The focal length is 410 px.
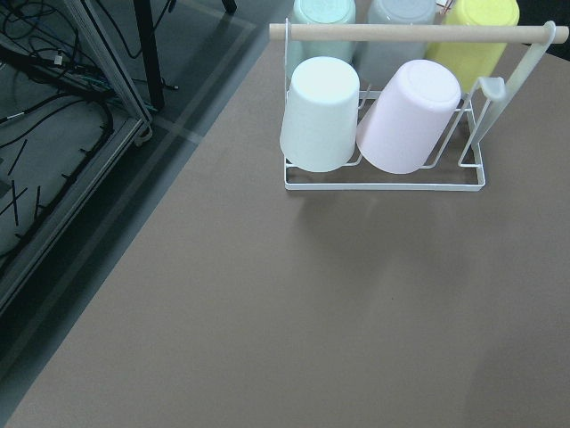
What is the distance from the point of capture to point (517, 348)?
16.35 inches

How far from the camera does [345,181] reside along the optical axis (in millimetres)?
487

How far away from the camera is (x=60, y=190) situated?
1.293m

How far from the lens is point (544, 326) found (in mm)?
422

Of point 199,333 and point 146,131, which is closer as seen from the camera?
point 199,333

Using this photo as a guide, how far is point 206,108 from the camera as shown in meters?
1.570

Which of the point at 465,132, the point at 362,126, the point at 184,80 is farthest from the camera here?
the point at 184,80

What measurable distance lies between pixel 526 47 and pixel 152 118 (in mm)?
1300

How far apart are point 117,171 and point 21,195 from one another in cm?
30.3

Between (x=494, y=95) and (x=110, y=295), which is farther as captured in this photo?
(x=110, y=295)

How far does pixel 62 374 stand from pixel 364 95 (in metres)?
0.449

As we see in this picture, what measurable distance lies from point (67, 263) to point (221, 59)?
0.956 m

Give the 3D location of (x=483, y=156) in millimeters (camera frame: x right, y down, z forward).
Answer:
(237, -72, 497)

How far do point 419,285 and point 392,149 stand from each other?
0.512 ft

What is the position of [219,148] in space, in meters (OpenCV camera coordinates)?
(-0.080, -0.083, 0.505)

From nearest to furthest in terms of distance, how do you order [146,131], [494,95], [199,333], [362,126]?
[494,95] < [362,126] < [199,333] < [146,131]

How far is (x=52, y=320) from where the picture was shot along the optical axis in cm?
127.2

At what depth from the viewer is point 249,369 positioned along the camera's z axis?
412mm

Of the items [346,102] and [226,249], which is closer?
[346,102]

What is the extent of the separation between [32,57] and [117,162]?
16.74 inches

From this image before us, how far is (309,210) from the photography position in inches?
18.66

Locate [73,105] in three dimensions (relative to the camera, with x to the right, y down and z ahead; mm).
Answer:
(-724, -378, 1413)

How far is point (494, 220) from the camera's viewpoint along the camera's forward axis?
0.466 meters
